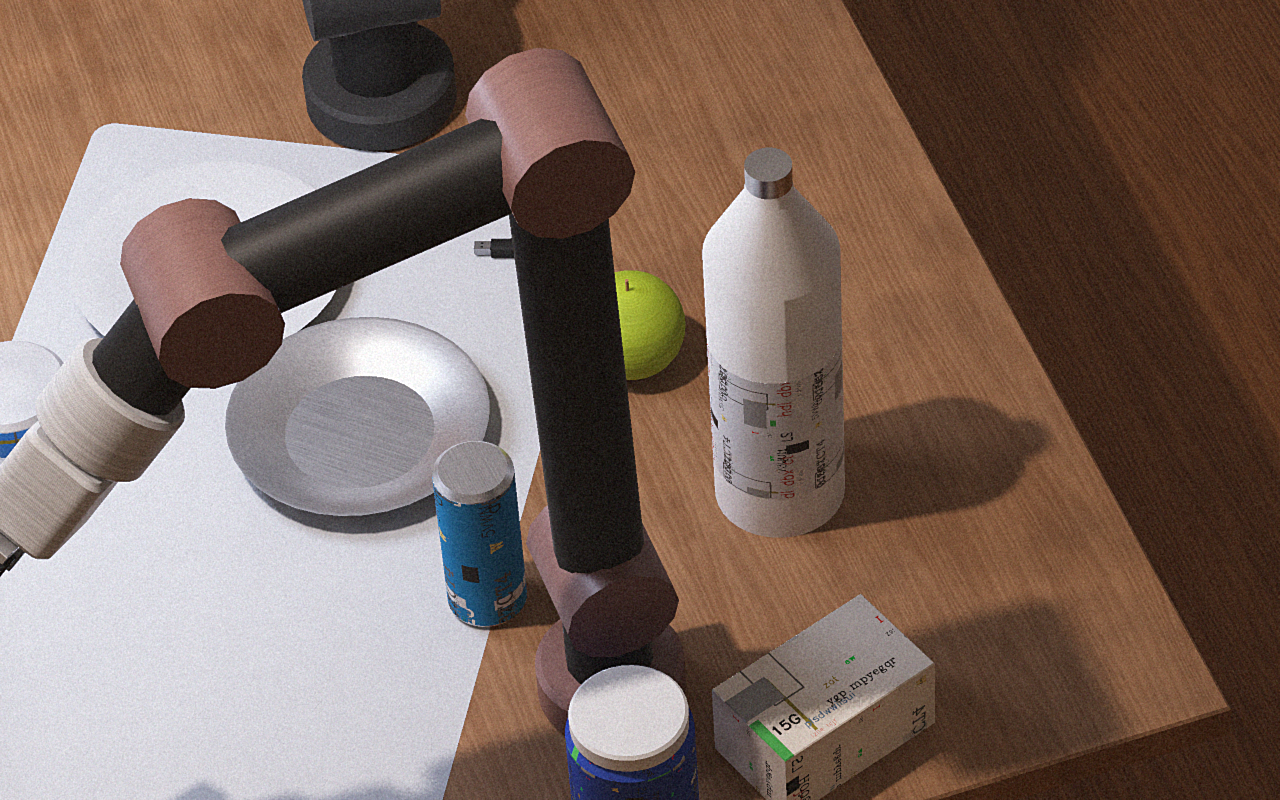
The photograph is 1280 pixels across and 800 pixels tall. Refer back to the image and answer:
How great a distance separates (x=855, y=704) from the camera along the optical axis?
2.80 meters

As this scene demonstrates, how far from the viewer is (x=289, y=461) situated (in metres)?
3.03

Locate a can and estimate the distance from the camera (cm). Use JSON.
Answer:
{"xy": [480, 533], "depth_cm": 285.7}

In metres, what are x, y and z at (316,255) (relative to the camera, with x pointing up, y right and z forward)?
(0.081, -0.181, 2.484)

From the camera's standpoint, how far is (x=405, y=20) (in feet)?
10.39

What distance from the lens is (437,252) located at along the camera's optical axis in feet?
10.38

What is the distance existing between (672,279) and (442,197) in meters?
0.67

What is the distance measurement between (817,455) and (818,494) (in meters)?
0.04

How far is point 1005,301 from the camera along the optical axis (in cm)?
310.6

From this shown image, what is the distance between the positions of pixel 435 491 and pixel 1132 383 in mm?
1364

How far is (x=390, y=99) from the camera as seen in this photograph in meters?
3.22

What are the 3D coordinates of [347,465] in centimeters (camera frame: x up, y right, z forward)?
(-4.5, -20.0, 302.8)

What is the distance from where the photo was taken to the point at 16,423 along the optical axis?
9.931 feet

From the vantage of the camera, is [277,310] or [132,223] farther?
[132,223]

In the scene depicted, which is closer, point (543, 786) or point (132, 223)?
point (543, 786)

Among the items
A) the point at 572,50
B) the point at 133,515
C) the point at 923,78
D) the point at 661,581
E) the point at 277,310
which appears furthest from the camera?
the point at 923,78

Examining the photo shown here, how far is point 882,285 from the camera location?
3.12m

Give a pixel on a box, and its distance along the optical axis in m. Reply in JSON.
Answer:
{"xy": [824, 704], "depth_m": 2.798}

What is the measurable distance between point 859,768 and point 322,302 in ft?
1.79
